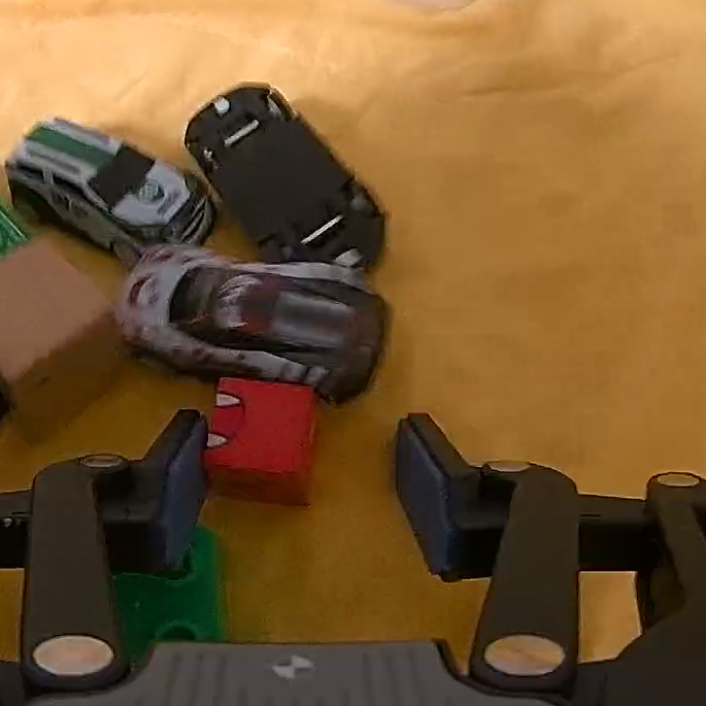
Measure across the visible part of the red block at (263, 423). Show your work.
Real size ≈ 2.4 cm
Opposite edges: (253, 499), (269, 382)
Apparent size = √((269 - 253)² + (499 - 382)²) = 118 px
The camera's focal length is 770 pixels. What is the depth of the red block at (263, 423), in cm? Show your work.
Distance from the camera = focal length × real size / apparent size = 770 × 2.4 / 118 = 15.7 cm
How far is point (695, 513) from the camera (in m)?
0.08
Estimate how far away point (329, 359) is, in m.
0.15
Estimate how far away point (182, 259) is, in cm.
16.9
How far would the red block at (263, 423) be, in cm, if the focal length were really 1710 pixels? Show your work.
Distance from the camera = focal length × real size / apparent size = 1710 × 2.4 / 118 = 34.8 cm
